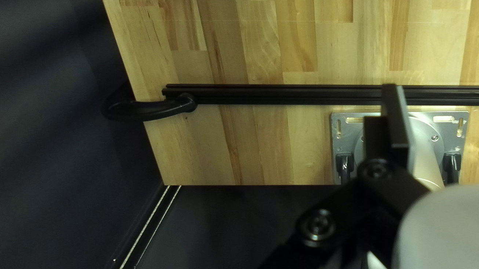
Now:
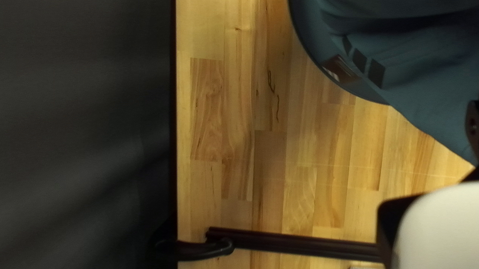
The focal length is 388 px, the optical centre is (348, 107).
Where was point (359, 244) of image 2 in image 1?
[337, 87]
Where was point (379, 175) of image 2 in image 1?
[351, 3]
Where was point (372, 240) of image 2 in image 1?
[353, 82]
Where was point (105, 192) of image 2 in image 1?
[33, 55]
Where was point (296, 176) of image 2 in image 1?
[251, 14]
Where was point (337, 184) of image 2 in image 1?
[302, 19]
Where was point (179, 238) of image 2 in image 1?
[137, 99]
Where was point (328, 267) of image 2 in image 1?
[307, 115]
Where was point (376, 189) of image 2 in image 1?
[349, 20]
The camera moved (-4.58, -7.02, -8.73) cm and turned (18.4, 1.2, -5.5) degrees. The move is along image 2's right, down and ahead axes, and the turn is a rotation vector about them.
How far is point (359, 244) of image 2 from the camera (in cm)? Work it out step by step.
Same point in image 1: (337, 87)
Lens distortion: small
Corrected for the turn = (337, 87) rotated by (-18.4, -1.2, 5.5) degrees = (324, 213)
Shift in x = 324 - 359 = -35 px
Pixels from centre = 324 - 348 = -24 px
Depth = (focal length * move right - pixels from centre * move ahead) / shift = (388 * (-4.58) - (-24) * (-8.73)) / (-35) = (-1777.04 - 209.52) / (-35) = -1986.56 / (-35) = 56.8 cm
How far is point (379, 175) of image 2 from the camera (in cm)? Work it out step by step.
Same point in image 1: (351, 3)
Lens distortion: small
Corrected for the turn = (351, 3) rotated by (-18.4, -1.2, 5.5) degrees = (347, 130)
Shift in y = 130 - 175 = -45 px
Pixels from centre = 130 - 107 = 23 px
Depth = (focal length * move down - pixels from centre * move ahead) / shift = (388 * (-7.02) - 23 * (-8.73)) / (-45) = (-2723.76 - (-200.79)) / (-45) = -2522.97 / (-45) = 56.1 cm
